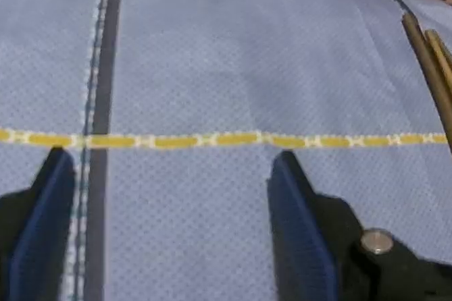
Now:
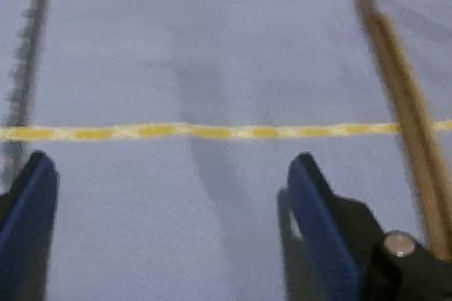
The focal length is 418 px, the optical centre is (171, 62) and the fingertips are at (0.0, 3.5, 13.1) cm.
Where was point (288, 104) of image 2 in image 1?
[348, 116]
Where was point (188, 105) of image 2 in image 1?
[261, 115]
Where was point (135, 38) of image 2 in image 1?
[204, 50]
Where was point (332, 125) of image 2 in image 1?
[388, 135]
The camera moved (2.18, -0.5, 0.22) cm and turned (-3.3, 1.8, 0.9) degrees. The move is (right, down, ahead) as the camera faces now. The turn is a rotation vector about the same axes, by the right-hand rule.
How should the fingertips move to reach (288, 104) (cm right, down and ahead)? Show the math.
Same point in image 1: (348, 116)
Lens distortion: too large to triangulate
Estimated depth ≈ 15.7 cm
Right of the camera = (x − centre x) × depth / focal length = (288 − 171) × 15.7 / 418 = 4.4 cm
Down from the camera = (y − centre y) × depth / focal length = (104 − 62) × 15.7 / 418 = 1.6 cm
Offset = (right, down, depth) − fingertips = (4.4, 1.6, 15.7) − (0.0, 3.5, 13.1) = (4.4, -1.9, 2.6) cm
Would the fingertips close on that exact spot? no
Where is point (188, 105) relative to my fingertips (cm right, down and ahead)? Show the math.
Same point in image 1: (261, 115)
Lens distortion: small
Corrected for the turn = (261, 115) rotated by (3.3, -1.8, -0.9) degrees = (248, 89)
Parallax in x = 248 − 188 = 60 px
Pixels from centre = 248 − 171 = 77 px
Depth = (focal length × move right − pixels from centre × move ahead) / parallax = (418 × 2.18 − 77 × 0.22) / 60 = (911.24 − 16.94) / 60 = 894.3 / 60 = 14.9 cm
Right of the camera = (x − centre x) × depth / focal length = (188 − 171) × 14.9 / 418 = 0.6 cm
Down from the camera = (y − centre y) × depth / focal length = (105 − 62) × 14.9 / 418 = 1.5 cm
Offset = (right, down, depth) − fingertips = (0.6, 1.5, 14.9) − (0.0, 3.5, 13.1) = (0.6, -2.0, 1.8) cm
Would the fingertips close on that exact spot? no
